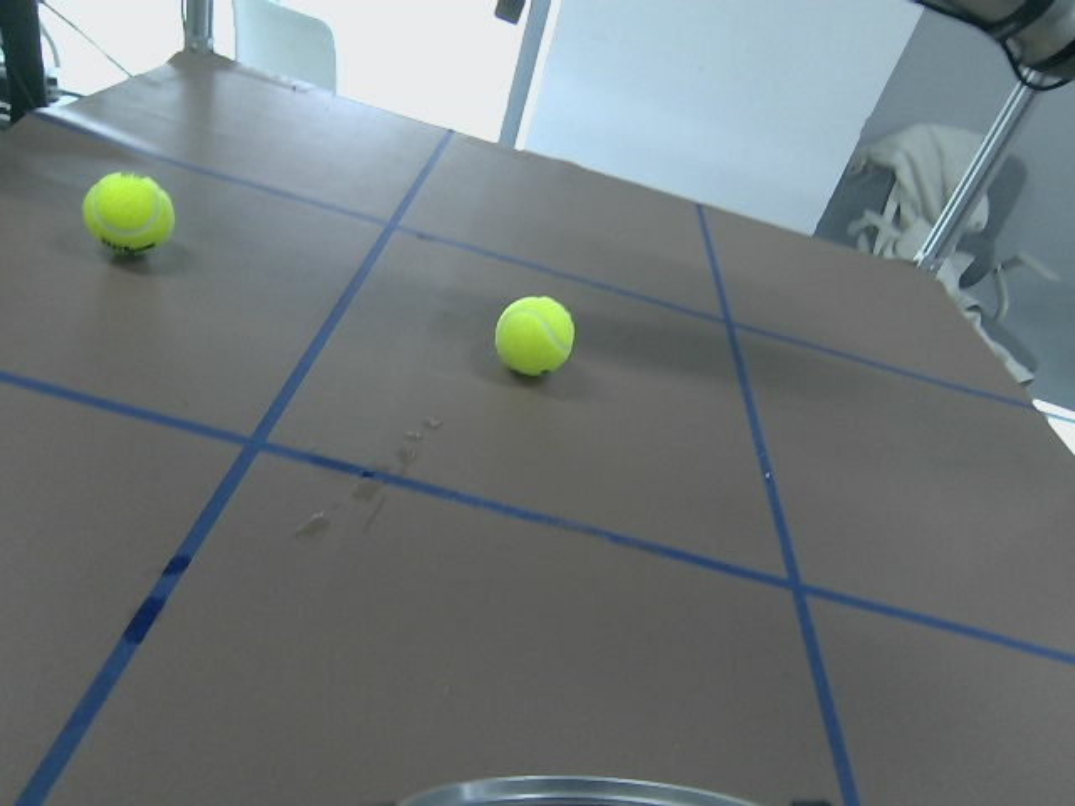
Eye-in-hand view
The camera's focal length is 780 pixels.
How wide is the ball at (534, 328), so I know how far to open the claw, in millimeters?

66 mm

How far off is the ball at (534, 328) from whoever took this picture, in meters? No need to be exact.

0.65 m

